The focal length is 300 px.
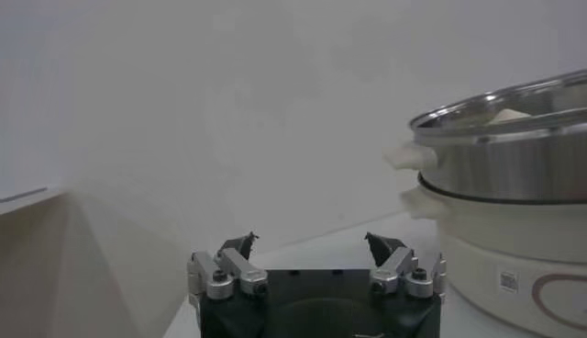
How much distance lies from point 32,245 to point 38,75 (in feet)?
1.267

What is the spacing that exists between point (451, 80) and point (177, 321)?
2.303ft

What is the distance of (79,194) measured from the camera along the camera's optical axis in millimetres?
669

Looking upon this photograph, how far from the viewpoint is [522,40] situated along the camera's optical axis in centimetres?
63.0

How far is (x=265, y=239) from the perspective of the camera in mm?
696

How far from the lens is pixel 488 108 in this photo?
44.5 cm

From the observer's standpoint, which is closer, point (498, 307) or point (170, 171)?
point (498, 307)

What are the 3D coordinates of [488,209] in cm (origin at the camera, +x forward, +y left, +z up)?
(28.9, -18.7, -3.8)

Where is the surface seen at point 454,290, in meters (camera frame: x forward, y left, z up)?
(0.402, -0.214, -0.161)

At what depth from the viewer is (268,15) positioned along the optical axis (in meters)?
0.599

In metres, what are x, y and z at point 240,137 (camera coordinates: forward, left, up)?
(0.649, 0.116, 0.071)

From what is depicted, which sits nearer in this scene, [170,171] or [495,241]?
[495,241]

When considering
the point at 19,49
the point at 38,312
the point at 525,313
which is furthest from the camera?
the point at 38,312

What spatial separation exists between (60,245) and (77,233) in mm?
52

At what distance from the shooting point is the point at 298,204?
2.238ft

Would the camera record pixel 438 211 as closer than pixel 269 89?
Yes

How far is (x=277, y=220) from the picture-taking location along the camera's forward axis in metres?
0.689

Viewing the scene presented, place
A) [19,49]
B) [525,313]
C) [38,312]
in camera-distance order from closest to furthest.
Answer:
1. [525,313]
2. [19,49]
3. [38,312]

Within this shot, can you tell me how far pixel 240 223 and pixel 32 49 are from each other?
552 millimetres

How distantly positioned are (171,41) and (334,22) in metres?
0.332

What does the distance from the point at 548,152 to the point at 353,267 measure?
1.183 ft

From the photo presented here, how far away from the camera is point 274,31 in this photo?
23.87 inches

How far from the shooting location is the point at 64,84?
61.8cm
